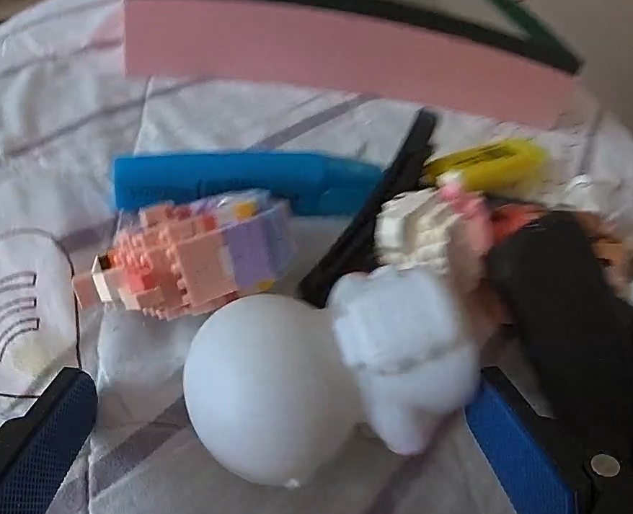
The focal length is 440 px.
depth to the white toy at pixel column 324, row 382: 93 millimeters
pixel column 454, row 341 depth estimate: 99 millimeters
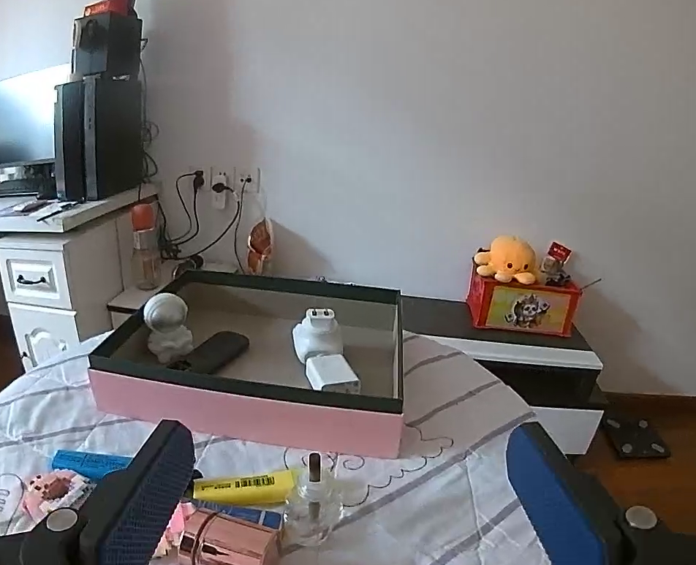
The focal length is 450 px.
depth to the pink box at pixel column 246, row 406: 348 millimeters
the yellow tube at pixel column 246, row 487 depth estimate: 294 millimeters
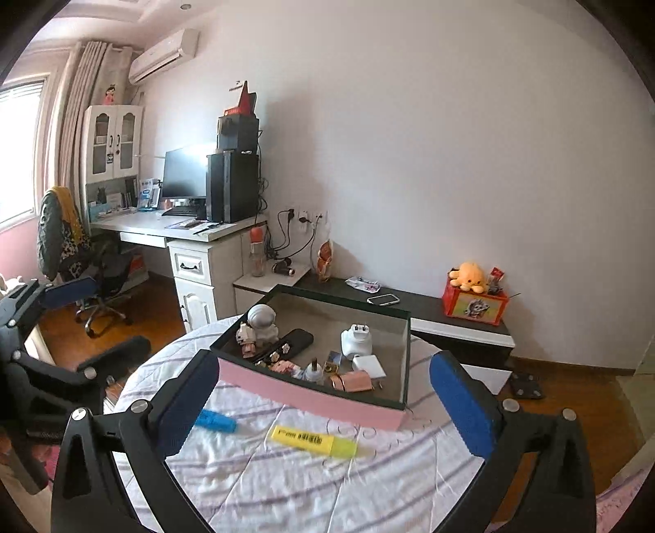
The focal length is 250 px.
depth to the yellow highlighter at pixel column 313, row 441: 257 millimeters
pixel column 313, row 304 depth estimate: 521 millimeters
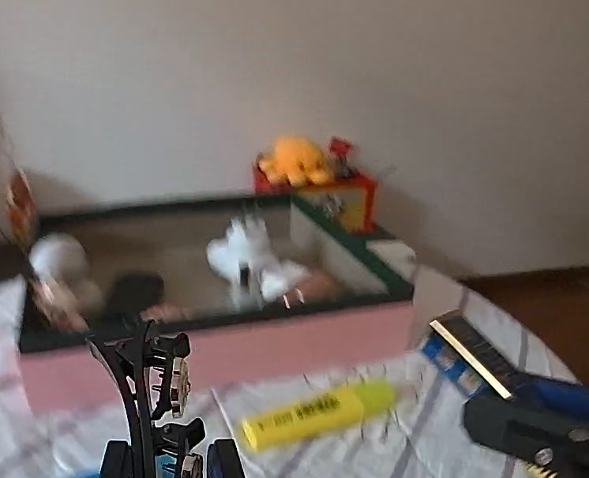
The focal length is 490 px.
depth to the curved black hair clip at pixel column 158, row 443: 104 millimeters
pixel column 232, row 146 depth estimate: 1467 millimeters
